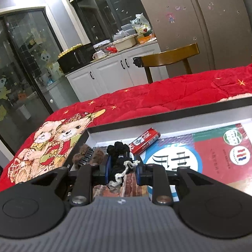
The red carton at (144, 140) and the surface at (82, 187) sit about 15.9cm from each other.
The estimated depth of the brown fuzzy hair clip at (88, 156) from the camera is 21.6cm.
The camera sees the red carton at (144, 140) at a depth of 21.8cm.
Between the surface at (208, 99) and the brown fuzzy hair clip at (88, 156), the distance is 25.8cm.
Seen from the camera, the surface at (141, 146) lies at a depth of 21.2cm.
